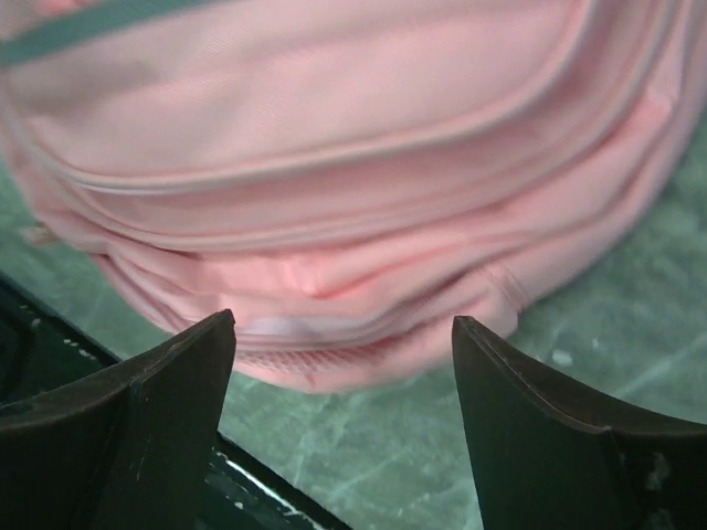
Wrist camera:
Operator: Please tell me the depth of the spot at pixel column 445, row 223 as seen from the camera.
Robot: around 17.0 centimeters
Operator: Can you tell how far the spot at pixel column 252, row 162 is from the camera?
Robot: around 15.7 centimeters
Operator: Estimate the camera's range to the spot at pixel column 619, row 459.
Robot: around 5.3 centimeters
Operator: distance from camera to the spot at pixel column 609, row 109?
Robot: around 15.6 centimeters
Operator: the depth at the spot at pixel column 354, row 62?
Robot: around 13.6 centimeters
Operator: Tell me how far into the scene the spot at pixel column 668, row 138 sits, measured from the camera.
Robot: around 17.2 centimeters
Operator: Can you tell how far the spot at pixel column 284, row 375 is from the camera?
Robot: around 19.2 centimeters
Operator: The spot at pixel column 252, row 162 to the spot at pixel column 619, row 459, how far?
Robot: around 13.4 centimeters
